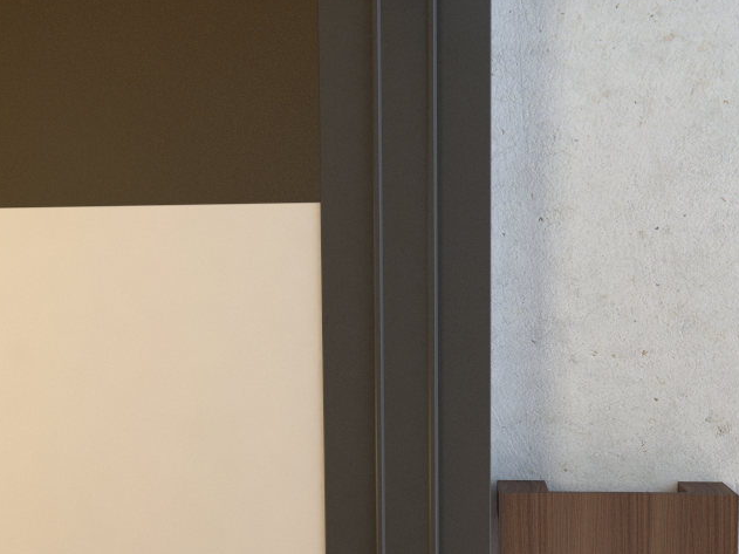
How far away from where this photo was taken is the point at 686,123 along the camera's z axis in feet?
5.24

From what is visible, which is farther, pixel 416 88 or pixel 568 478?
pixel 568 478

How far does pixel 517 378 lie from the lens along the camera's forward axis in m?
1.62

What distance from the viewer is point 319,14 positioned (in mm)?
1508

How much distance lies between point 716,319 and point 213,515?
2.70 feet

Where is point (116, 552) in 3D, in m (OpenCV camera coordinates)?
(-0.39, 0.42, 1.54)

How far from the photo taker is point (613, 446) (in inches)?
63.2

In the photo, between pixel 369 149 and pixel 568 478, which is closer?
pixel 369 149

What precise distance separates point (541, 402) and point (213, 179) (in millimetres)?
608

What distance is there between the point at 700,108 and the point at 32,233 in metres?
1.02

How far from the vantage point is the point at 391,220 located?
149cm

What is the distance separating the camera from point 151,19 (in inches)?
60.5

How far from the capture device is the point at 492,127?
1623 mm

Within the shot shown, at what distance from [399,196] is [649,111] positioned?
1.38 feet

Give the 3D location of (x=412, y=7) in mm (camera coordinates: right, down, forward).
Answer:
(60, -374, 1486)

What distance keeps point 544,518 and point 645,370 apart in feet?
0.94

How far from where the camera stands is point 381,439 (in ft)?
4.87

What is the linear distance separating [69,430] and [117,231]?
31 centimetres

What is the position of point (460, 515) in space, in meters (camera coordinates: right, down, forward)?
(0.13, 0.35, 1.49)

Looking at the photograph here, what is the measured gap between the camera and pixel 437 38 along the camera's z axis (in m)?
1.49

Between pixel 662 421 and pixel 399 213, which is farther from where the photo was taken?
pixel 662 421
